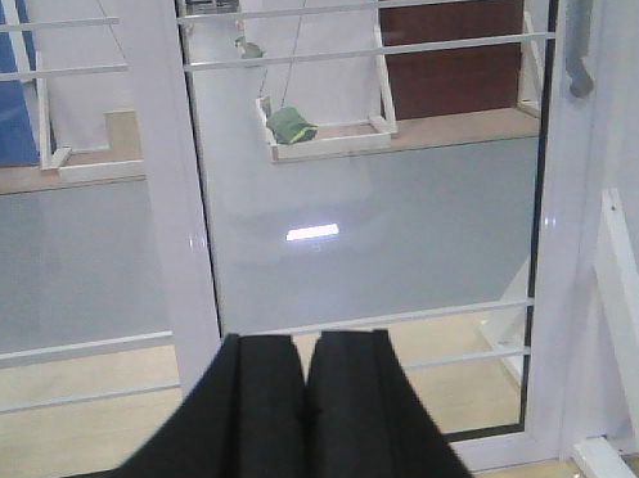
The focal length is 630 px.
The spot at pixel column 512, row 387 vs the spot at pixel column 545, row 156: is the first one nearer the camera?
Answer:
no
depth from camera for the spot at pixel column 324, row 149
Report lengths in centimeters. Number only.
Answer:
99.8
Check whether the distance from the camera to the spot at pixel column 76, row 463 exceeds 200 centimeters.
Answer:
no
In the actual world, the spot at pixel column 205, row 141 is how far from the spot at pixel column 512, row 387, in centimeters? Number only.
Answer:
75.9
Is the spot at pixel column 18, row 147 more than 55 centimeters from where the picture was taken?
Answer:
yes
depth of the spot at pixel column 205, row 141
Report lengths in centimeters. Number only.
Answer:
96.2
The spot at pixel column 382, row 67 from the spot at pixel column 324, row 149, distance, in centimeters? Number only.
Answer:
15.3
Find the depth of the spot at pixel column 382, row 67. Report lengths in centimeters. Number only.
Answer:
95.9
